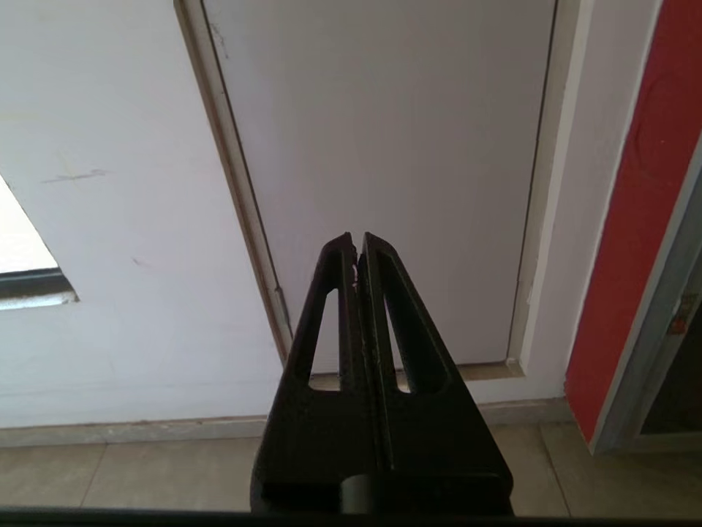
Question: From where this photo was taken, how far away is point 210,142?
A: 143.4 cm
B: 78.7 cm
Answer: B

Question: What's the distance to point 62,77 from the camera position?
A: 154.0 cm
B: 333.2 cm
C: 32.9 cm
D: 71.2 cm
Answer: D

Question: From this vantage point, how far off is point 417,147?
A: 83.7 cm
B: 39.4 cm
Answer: A

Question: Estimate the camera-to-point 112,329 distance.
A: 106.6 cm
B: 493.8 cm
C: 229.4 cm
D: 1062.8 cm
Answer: A

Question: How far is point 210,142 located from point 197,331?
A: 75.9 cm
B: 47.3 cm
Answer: B

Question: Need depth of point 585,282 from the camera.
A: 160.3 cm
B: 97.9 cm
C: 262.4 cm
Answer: B

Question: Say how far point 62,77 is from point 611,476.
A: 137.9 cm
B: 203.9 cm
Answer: A

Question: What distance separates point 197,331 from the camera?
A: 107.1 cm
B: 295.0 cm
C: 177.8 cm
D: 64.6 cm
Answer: A

